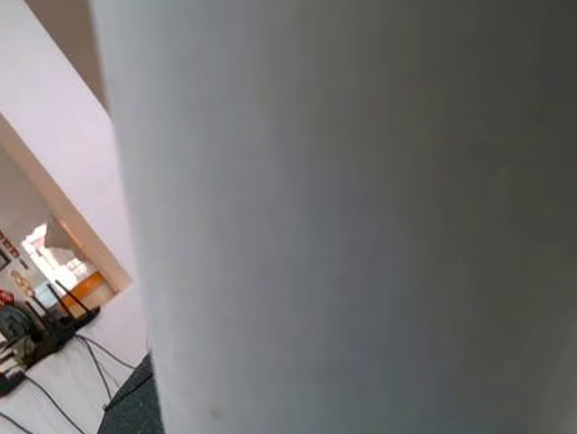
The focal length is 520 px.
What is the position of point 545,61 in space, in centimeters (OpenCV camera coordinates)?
(2.0, -1.2, 4.2)

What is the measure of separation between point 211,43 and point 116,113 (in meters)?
0.014

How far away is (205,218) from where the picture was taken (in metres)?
0.048

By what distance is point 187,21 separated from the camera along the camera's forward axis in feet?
0.141

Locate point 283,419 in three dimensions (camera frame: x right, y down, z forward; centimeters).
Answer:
(-0.1, 2.1, 5.3)

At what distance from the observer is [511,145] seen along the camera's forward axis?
4.3cm

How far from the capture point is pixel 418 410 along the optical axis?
0.052 m

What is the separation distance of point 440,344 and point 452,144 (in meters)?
0.019

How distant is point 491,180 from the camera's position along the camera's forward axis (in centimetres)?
4.4

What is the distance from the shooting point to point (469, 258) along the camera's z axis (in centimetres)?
4.6

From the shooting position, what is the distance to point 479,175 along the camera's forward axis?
0.143 feet

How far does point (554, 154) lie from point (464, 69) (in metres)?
0.011

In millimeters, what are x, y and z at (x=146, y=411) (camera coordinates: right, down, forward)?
(-20, 27, 70)

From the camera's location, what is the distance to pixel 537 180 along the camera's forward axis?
0.146 feet

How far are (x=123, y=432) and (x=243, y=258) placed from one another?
3.7 centimetres

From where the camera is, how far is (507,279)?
0.047 metres
